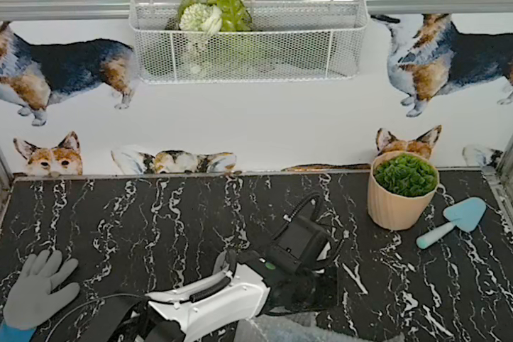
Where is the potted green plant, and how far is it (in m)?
(403, 186), 1.064 m
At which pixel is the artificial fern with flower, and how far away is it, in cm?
(224, 8), 84.1 cm
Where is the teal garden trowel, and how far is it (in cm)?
(466, 214), 115.9 cm
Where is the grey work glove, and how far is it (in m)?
(42, 289), 1.030 m
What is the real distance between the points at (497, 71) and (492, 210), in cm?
29.9
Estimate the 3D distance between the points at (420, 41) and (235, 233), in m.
0.535
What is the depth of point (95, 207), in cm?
118.8
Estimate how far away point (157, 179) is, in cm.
124.4
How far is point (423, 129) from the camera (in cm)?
120.0
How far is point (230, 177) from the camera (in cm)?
124.4
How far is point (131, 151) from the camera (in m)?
1.243
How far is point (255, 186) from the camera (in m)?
1.227
